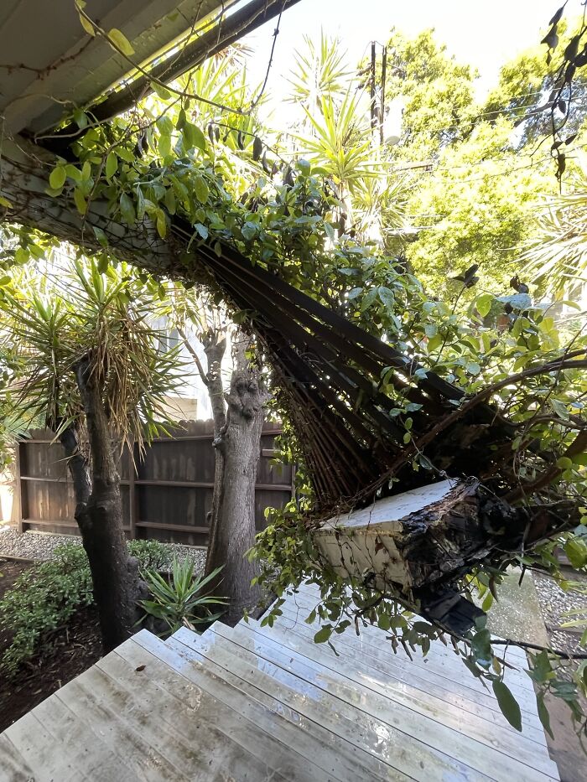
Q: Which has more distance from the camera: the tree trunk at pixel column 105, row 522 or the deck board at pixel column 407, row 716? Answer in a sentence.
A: The tree trunk sits farther back.
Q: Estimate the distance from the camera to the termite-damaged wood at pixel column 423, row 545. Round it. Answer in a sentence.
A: The depth is 99 cm.
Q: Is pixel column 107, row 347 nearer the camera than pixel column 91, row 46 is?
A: No
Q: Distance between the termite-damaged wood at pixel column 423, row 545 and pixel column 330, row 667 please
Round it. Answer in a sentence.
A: My estimate is 127 cm.
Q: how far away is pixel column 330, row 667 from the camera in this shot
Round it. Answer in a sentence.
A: Pixel column 330, row 667 sits about 193 cm away.
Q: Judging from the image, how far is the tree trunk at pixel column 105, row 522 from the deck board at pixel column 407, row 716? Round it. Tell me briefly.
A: Around 215 cm, point to point.
